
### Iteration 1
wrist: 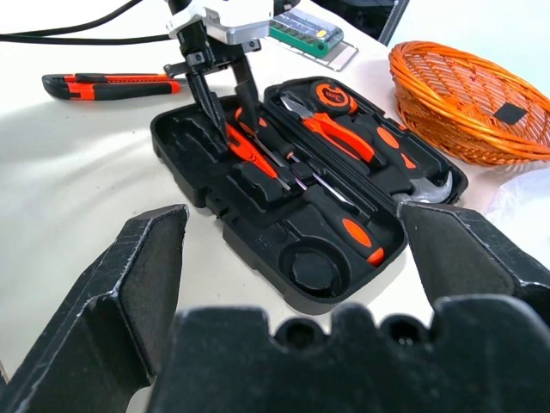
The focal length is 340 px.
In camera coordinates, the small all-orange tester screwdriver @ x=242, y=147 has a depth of 13.1 inches.
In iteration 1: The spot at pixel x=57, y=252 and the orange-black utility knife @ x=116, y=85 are 7.8 inches apart.
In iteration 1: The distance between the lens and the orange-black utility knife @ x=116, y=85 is 14.0 inches.

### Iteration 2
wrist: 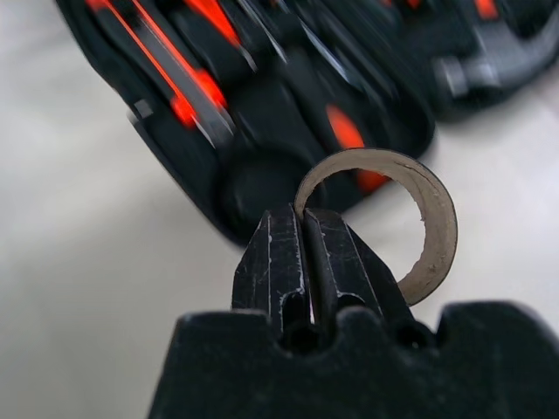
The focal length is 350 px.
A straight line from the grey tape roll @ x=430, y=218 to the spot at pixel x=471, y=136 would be 5.8 inches long.
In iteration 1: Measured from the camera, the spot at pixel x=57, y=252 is 9.3 inches away.
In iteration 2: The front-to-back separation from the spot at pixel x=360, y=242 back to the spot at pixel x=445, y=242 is 0.8 inches.
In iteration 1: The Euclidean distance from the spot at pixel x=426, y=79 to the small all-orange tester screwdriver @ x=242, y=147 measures 15.0 inches.
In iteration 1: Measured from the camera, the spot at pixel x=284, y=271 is 10.1 inches away.
